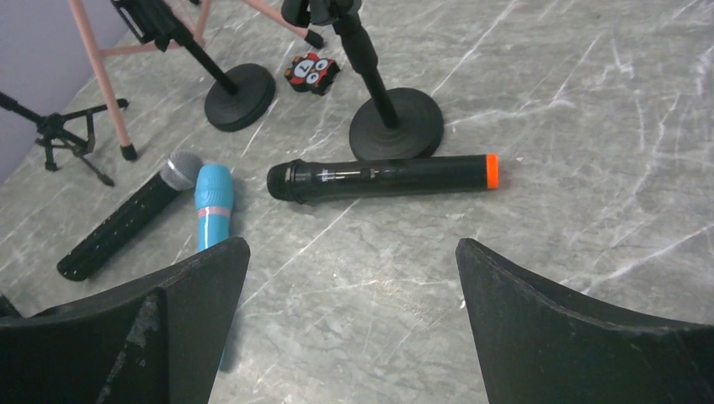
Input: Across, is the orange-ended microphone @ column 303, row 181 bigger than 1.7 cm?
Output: Yes
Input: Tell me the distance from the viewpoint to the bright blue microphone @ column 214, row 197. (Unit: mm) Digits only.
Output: 427
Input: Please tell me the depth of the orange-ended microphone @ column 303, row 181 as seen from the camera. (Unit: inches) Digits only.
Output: 15.2
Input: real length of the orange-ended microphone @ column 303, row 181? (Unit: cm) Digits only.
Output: 23.8
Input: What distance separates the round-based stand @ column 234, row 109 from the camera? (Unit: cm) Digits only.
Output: 51.4
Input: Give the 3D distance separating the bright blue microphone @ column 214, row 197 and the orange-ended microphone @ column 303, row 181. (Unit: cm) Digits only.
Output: 12.0
